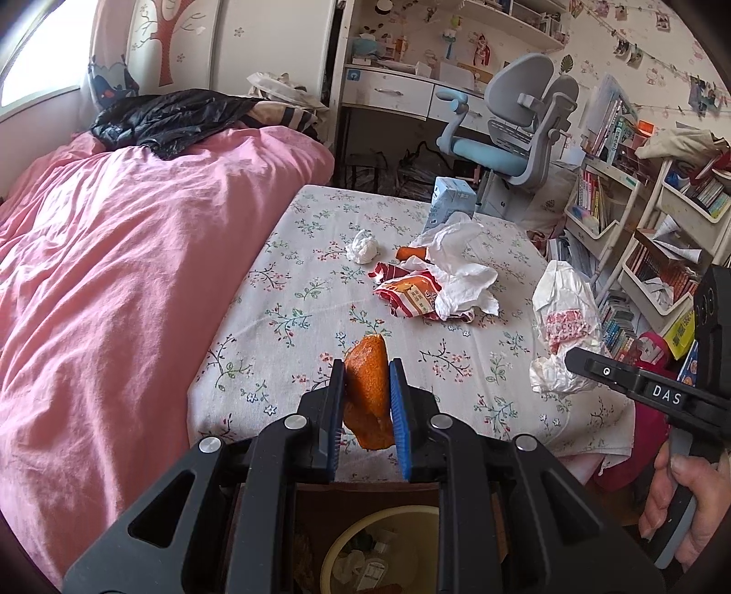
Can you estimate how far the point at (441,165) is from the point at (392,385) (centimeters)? ~186.9 cm
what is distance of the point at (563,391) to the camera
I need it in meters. 0.172 m or so.
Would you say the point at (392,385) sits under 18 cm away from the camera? yep
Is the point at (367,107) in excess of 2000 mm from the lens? nope
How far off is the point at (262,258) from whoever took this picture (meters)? I'd estimate 0.334 m.
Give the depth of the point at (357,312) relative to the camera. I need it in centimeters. Its depth is about 29.5 cm.
